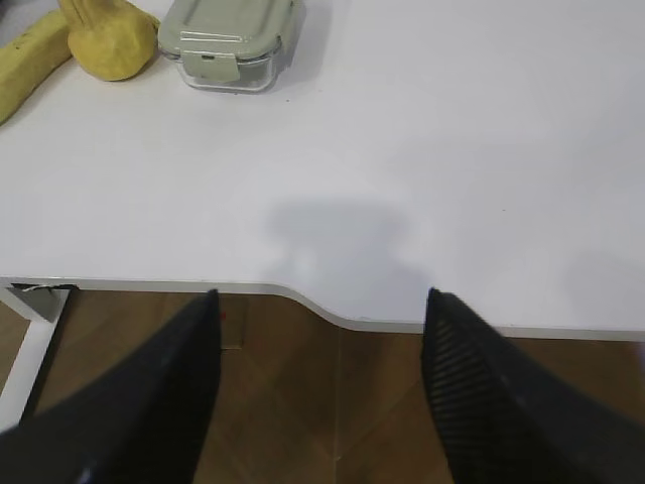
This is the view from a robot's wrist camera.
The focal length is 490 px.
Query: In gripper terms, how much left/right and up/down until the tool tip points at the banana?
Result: Left 251 millimetres, then up 17 millimetres.
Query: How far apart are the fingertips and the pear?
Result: 395 millimetres.
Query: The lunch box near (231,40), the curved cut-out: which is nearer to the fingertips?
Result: The curved cut-out.
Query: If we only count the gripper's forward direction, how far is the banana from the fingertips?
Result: 364 millimetres.
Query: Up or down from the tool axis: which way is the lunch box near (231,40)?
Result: Up.
